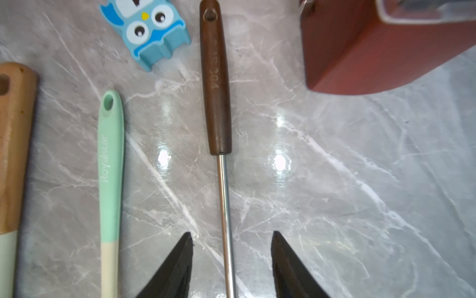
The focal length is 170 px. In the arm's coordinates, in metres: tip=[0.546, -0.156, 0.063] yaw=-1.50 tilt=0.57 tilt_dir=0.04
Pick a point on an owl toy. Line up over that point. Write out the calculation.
Owl toy: at (146, 34)
Going straight down, the gripper lands at: (232, 217)
Offset right in the image ≈ -0.066 m
Offset up in the image ≈ 0.135 m
Image right, in the arm's axes = (cos(yaw), sin(yaw)) = (cos(-1.50), sin(-1.50)) = (0.071, -0.997)
Image up, in the arm's axes = (-sin(yaw), cos(yaw)) = (0.997, 0.071)
Move = offset right × image right + offset up × image up = -0.066 × (0.071, -0.997) + 0.135 × (0.997, 0.071) = (0.130, 0.075) m
New position = tip + move = (0.546, -0.156) + (0.130, 0.075) = (0.676, -0.081) m
Length of the move = √(0.130² + 0.075²) = 0.150 m
Lined up already (within 0.02 m)? 0.150 ≥ 0.02, so no
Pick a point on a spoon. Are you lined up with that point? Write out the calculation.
Spoon: at (217, 129)
Going straight down, the gripper lands at: (232, 217)
Offset right in the image ≈ -0.010 m
Offset up in the image ≈ 0.065 m
Image right, in the arm's axes = (cos(yaw), sin(yaw)) = (cos(-1.50), sin(-1.50)) = (0.071, -0.997)
Image up, in the arm's axes = (-sin(yaw), cos(yaw)) = (0.997, 0.071)
Move = offset right × image right + offset up × image up = -0.010 × (0.071, -0.997) + 0.065 × (0.997, 0.071) = (0.064, 0.015) m
New position = tip + move = (0.546, -0.156) + (0.064, 0.015) = (0.610, -0.141) m
Length of the move = √(0.064² + 0.015²) = 0.066 m
Lined up (within 0.02 m)? 0.066 ≥ 0.02, so no
